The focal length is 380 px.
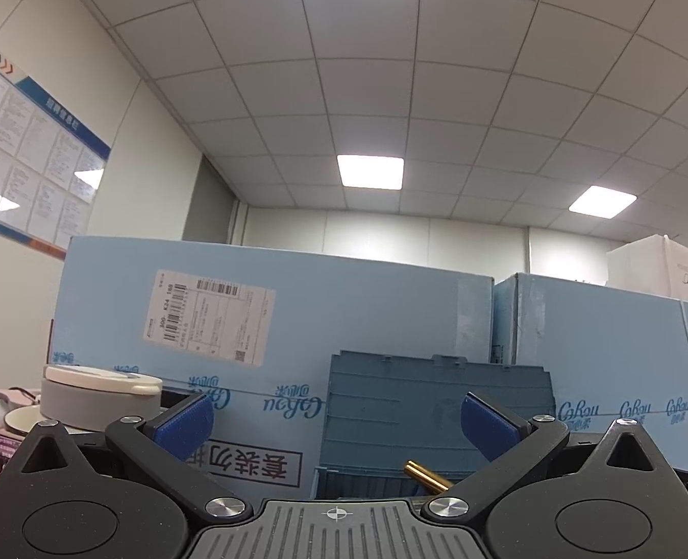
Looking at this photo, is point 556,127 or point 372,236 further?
point 372,236

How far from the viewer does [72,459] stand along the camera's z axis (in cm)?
6.2

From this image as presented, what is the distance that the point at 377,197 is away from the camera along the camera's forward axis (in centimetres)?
397.1

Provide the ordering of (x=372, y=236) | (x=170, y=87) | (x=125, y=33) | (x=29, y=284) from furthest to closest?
(x=372, y=236) → (x=170, y=87) → (x=125, y=33) → (x=29, y=284)

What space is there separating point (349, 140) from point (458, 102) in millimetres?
985

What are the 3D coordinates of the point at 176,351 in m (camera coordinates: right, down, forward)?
(-0.163, 0.068, 0.340)

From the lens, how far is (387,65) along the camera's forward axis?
6.814ft

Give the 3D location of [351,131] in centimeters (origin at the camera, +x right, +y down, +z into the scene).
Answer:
(6.0, -117.0, 287.0)

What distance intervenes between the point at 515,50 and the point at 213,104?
2141 millimetres

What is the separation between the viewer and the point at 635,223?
3.383m

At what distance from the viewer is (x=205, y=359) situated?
341mm

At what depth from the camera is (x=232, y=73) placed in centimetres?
222.9

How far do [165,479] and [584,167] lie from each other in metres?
3.516

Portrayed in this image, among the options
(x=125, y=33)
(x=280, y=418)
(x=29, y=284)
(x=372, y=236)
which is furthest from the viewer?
(x=372, y=236)

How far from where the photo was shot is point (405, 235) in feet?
13.925

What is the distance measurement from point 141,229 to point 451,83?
93.56 inches

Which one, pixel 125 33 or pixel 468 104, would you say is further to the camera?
pixel 468 104

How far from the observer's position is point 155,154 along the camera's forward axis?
8.420 ft

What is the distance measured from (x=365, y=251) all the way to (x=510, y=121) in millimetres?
2237

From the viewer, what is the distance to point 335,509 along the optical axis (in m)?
0.054

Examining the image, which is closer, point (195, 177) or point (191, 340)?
point (191, 340)

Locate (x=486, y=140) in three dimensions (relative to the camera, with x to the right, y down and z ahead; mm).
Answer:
(1103, -1093, 2682)

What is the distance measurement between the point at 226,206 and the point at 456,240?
258.2cm
